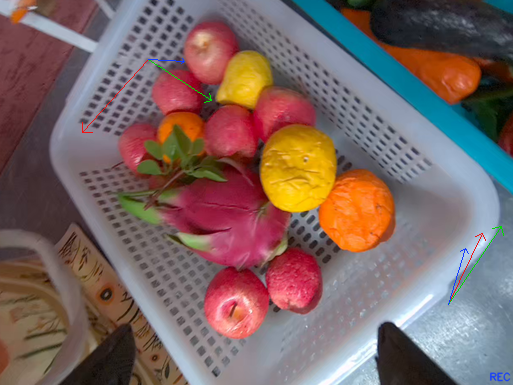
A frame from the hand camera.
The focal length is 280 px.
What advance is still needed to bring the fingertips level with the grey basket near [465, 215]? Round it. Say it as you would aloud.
three inches
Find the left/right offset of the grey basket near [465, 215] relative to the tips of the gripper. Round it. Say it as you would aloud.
right five inches
